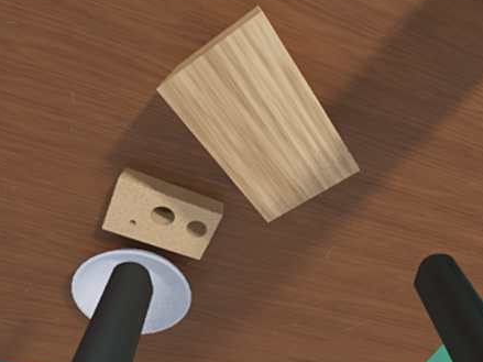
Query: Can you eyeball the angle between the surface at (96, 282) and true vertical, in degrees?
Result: Approximately 52 degrees.
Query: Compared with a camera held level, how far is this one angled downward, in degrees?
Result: Approximately 60 degrees.
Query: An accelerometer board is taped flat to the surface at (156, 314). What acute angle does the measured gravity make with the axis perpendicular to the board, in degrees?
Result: Approximately 44 degrees.
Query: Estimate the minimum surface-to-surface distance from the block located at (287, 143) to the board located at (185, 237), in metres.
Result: Approximately 0.044 meters.
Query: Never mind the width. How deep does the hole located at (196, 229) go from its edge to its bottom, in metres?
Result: Approximately 0.015 meters.
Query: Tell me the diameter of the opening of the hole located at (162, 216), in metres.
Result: Approximately 0.020 meters.
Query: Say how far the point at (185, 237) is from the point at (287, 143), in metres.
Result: Approximately 0.141 meters.
